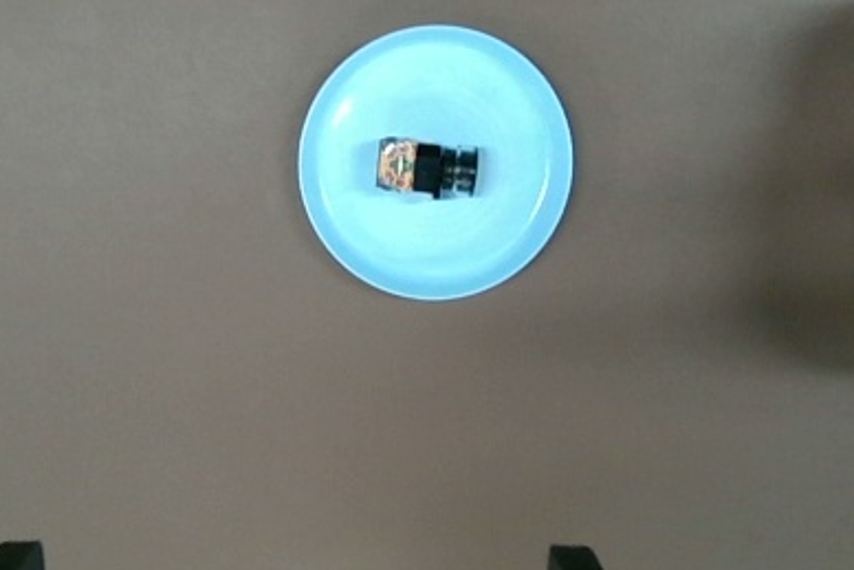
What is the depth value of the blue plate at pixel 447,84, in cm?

Maybe 58.5 centimetres.

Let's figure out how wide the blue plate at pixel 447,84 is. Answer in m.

Close to 0.187 metres.

